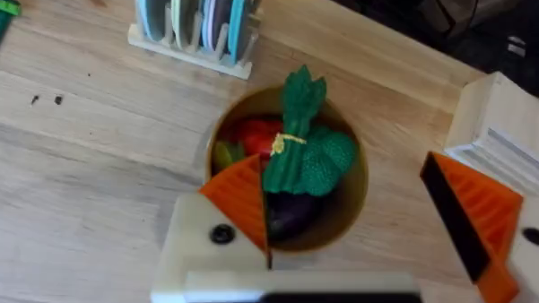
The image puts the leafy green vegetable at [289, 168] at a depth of 270 millimeters.
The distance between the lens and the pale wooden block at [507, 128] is 423 millimeters.
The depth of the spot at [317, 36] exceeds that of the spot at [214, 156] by 156 millimeters.
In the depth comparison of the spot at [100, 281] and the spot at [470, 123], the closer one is the spot at [100, 281].
